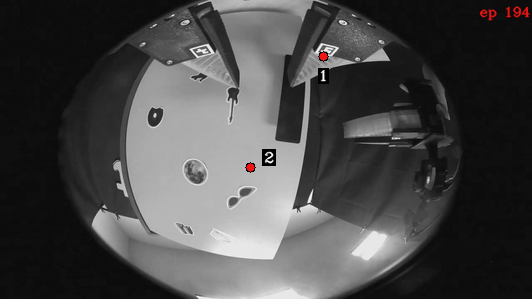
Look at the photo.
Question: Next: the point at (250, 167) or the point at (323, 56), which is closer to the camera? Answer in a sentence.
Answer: The point at (323, 56) is nearer.

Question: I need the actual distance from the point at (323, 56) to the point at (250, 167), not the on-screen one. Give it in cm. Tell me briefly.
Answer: Best guess: 17.0 centimeters.

